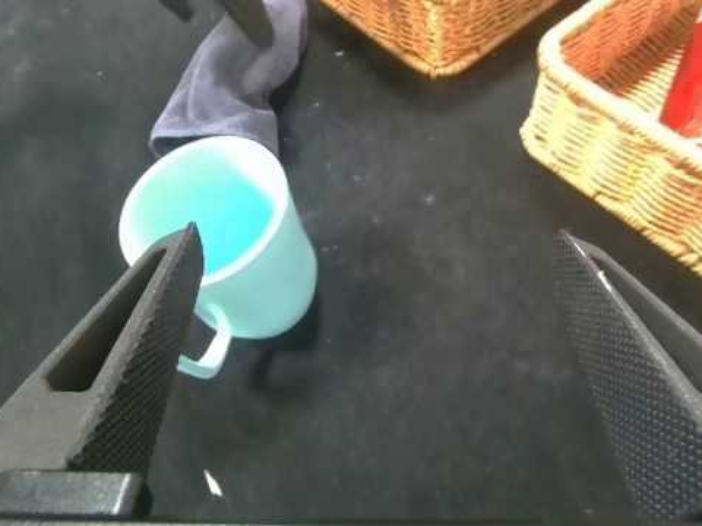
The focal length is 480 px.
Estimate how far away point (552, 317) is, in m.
0.254
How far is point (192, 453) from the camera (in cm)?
26.1
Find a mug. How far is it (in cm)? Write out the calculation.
Location: (218, 240)
Opposite edges: (172, 150), (265, 338)
Size in the image = sqrt((265 - 172)^2 + (338 - 150)^2) = 210 px
Actual size ≈ 10.9 cm
Distance = focal length * actual size / size in the image = 480 * 10.9 / 210 = 24.9 cm
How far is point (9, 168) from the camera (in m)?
0.390
